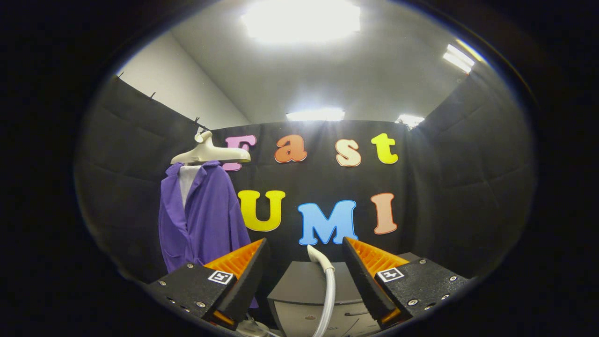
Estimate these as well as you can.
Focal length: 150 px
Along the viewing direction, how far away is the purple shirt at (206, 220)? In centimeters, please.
approx. 35.4 centimeters
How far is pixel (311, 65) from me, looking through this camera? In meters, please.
approx. 1.527 meters
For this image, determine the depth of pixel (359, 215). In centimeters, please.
approx. 82.2 centimeters
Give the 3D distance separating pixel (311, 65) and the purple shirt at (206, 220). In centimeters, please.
approx. 217.0 centimeters
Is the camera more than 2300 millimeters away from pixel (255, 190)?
no
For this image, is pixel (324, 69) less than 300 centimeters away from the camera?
yes
